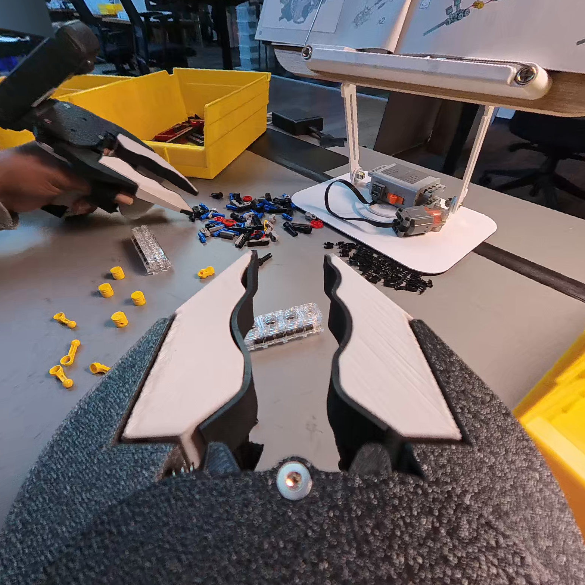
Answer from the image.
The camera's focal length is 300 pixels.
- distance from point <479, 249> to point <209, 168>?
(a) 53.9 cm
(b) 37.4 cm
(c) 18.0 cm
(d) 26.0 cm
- b
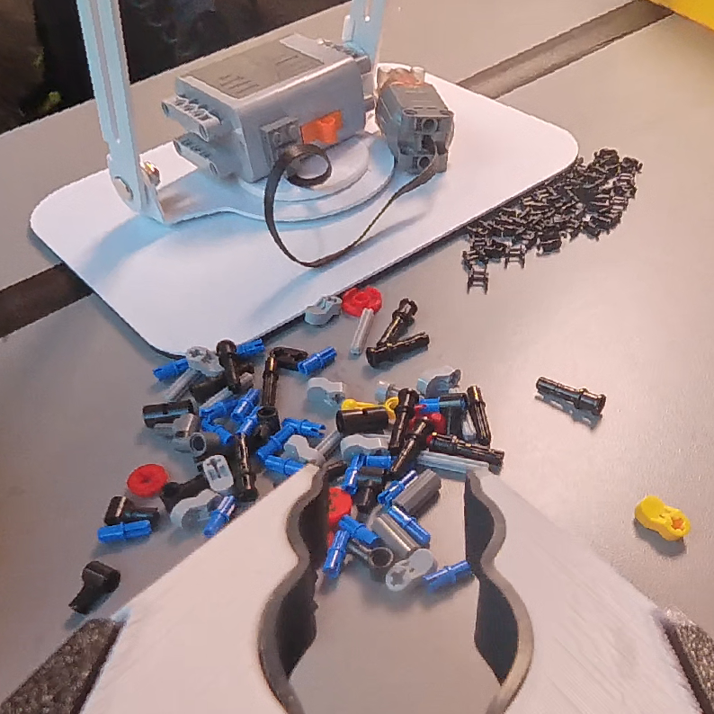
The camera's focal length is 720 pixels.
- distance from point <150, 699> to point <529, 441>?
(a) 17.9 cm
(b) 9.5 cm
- a
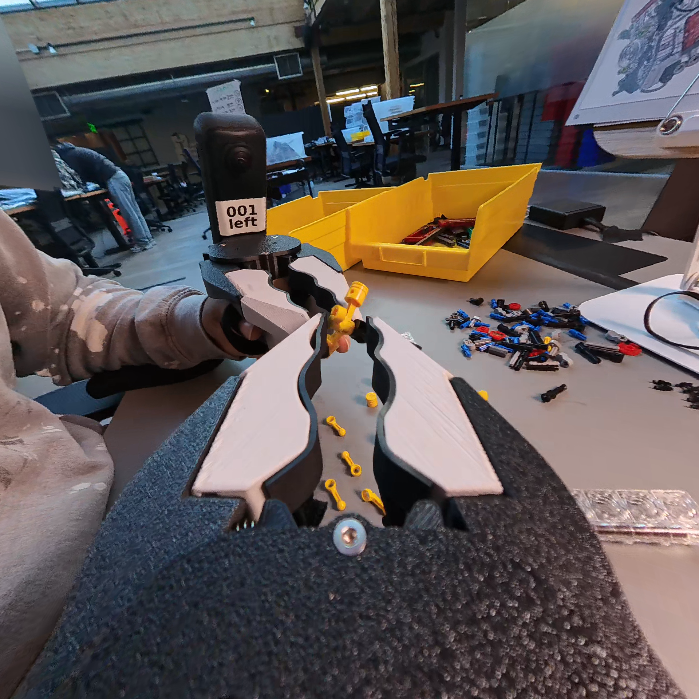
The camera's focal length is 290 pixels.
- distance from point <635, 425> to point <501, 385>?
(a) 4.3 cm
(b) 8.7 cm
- b
